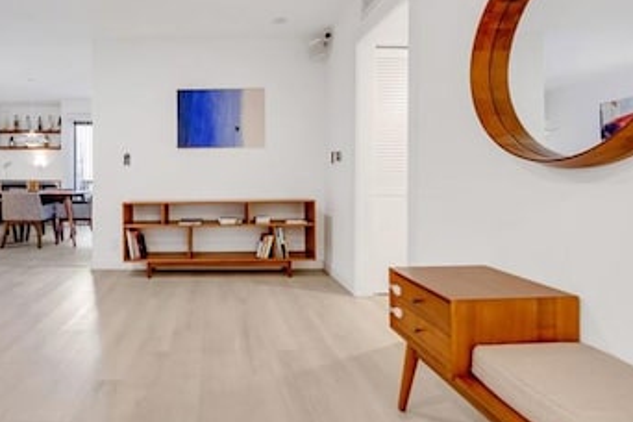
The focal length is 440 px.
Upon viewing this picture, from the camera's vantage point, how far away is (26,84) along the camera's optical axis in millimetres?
6141

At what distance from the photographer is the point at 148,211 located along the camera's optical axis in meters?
4.50

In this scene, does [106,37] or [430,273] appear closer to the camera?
[430,273]

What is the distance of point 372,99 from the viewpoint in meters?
3.75

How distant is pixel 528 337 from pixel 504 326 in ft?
0.33

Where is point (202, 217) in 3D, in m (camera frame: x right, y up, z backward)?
(-1.27, -0.06, -4.60)

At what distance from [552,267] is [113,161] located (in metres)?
3.94

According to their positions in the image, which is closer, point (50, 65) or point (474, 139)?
point (474, 139)

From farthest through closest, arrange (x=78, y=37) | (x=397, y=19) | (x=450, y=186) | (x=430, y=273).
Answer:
(x=78, y=37), (x=397, y=19), (x=450, y=186), (x=430, y=273)

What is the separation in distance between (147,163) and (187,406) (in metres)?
3.11

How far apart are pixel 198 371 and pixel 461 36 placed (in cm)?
208

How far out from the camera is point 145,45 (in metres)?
4.27

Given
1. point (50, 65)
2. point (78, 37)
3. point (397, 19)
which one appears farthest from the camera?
point (50, 65)

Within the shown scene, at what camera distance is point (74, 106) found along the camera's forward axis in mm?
8006

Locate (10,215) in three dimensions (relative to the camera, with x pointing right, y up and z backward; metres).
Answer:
(-4.23, -0.07, -5.29)

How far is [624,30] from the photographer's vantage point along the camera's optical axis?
1.50 m

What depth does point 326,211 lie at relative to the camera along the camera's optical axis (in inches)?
184

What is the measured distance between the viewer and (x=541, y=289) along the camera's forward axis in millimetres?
1735

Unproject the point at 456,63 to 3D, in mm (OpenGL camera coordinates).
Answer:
(621, 712, -2241)

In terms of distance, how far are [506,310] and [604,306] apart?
270 millimetres

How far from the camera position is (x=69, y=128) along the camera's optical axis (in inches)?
315

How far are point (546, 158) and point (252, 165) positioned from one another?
3.29m

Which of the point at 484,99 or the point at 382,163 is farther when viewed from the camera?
the point at 382,163
